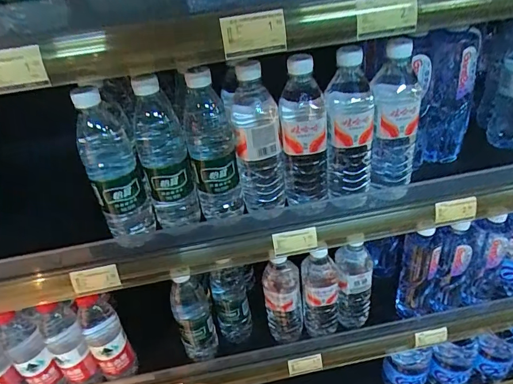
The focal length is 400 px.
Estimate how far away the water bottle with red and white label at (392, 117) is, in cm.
55.8
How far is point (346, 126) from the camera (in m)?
0.530
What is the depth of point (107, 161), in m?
0.512
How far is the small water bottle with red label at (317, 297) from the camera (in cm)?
73.4
